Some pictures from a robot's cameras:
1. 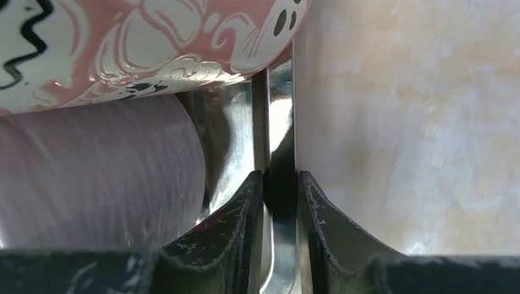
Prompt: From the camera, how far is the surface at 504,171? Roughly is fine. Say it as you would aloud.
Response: Thirteen centimetres.

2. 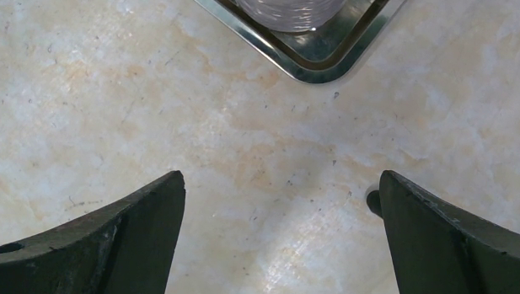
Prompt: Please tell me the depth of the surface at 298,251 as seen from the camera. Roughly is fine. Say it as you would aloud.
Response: Thirty-one centimetres.

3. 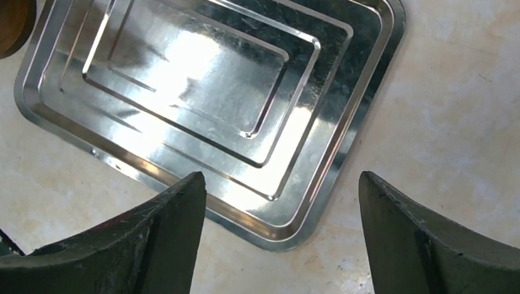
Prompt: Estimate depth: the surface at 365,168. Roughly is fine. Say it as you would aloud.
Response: Thirty-two centimetres.

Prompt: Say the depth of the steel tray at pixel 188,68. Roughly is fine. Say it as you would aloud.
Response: Thirty-six centimetres.

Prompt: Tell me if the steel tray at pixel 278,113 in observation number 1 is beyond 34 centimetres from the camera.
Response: No.

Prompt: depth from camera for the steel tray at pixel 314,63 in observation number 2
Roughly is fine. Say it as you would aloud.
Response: Thirty centimetres.

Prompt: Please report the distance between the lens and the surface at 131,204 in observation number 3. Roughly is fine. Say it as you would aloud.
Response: Thirty-nine centimetres.

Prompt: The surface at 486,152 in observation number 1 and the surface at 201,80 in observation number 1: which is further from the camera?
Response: The surface at 486,152 in observation number 1.

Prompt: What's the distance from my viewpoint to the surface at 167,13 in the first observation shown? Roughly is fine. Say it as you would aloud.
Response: Seven centimetres.

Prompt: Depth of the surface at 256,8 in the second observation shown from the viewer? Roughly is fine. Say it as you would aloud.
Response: Twenty-seven centimetres.

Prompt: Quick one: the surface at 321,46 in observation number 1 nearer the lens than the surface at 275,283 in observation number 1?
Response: Yes.

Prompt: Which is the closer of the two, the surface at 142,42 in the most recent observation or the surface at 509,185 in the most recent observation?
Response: The surface at 509,185 in the most recent observation.

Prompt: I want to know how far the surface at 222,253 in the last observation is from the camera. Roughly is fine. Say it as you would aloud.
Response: Thirty-six centimetres.

